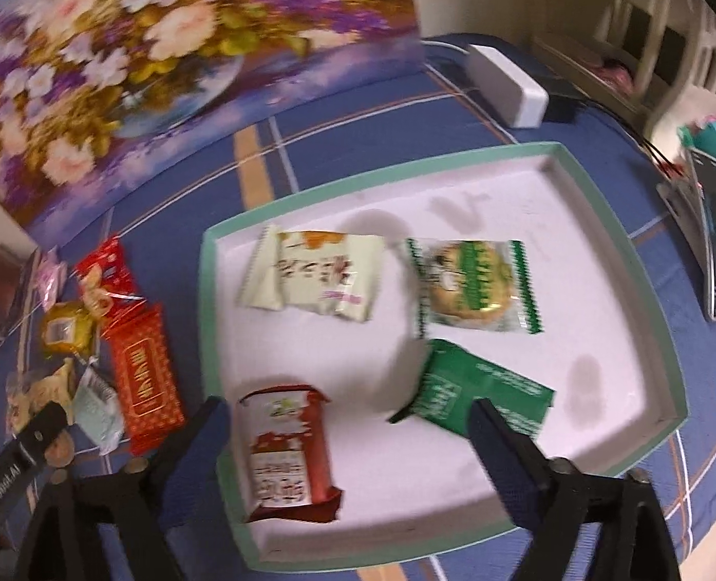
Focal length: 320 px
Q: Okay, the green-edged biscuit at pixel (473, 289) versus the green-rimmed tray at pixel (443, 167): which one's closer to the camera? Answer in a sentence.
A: Looking at the green-edged biscuit at pixel (473, 289) and the green-rimmed tray at pixel (443, 167), what sits nearer the lens is the green-edged biscuit.
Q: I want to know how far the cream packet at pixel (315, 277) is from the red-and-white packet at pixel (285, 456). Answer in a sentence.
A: The distance separating the cream packet at pixel (315, 277) and the red-and-white packet at pixel (285, 456) is roughly 10.6 cm.
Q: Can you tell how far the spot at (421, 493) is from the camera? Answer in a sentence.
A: The depth at the spot at (421, 493) is 15.0 cm.
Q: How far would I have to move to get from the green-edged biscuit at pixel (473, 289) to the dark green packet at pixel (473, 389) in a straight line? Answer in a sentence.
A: The segment joining the green-edged biscuit at pixel (473, 289) and the dark green packet at pixel (473, 389) has a length of 5.6 cm.
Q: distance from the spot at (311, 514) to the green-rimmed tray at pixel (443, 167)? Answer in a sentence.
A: Measured point to point, the spot at (311, 514) and the green-rimmed tray at pixel (443, 167) are 23.8 cm apart.
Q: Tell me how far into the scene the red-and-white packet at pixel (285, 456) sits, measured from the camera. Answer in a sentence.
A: The depth of the red-and-white packet at pixel (285, 456) is 14.6 cm.
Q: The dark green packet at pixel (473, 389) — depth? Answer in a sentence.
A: Relative to the camera, the dark green packet at pixel (473, 389) sits at a depth of 14.6 cm.
